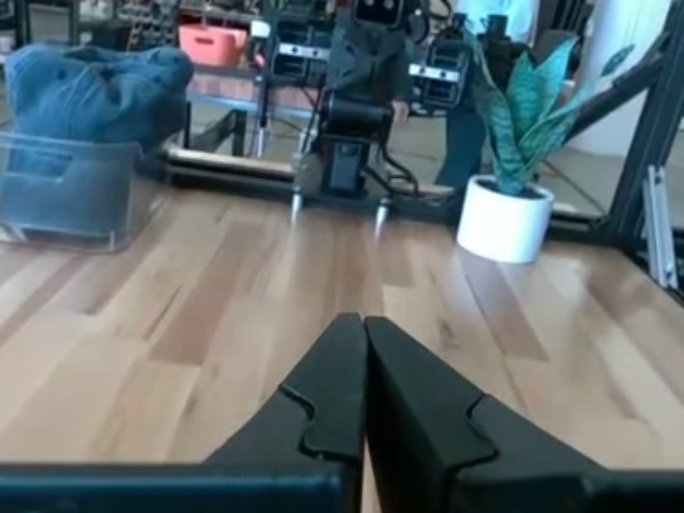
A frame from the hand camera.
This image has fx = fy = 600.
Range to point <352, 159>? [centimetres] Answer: 73.1 centimetres
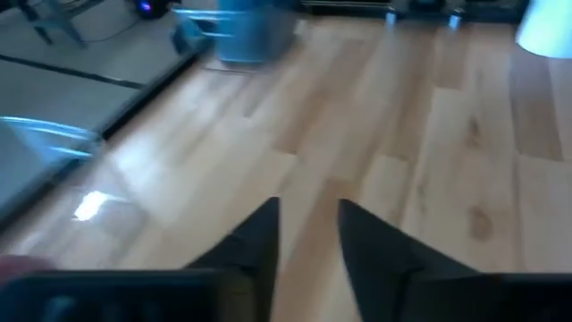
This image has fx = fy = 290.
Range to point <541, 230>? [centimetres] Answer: 25.0 centimetres
